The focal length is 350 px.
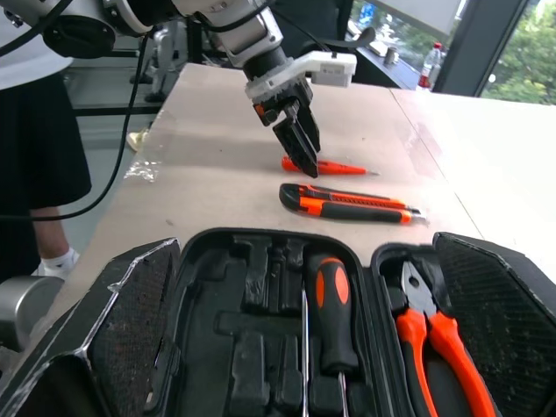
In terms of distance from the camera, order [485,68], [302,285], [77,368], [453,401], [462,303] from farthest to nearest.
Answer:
[485,68]
[302,285]
[453,401]
[462,303]
[77,368]

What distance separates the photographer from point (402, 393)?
0.20 m

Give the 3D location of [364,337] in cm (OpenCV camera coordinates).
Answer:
(5.7, 8.5, 22.8)

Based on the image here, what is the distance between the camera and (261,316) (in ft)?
0.81

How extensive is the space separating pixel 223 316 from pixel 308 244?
8.8 cm

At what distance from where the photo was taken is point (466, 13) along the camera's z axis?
1.12 m

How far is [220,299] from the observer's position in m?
0.25

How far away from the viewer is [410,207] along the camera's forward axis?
35.6 cm

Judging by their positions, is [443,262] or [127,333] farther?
[443,262]

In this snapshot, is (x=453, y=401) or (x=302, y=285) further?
(x=302, y=285)

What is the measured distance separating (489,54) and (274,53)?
3.774 feet

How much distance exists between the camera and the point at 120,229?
0.30 meters

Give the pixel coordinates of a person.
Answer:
(41, 129)

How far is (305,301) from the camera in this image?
0.25 meters

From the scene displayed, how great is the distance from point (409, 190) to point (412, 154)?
3.33 inches

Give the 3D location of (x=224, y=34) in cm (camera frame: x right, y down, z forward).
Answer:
(-5.1, -16.4, 32.5)

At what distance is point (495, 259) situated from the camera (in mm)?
74

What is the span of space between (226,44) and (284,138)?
0.11m
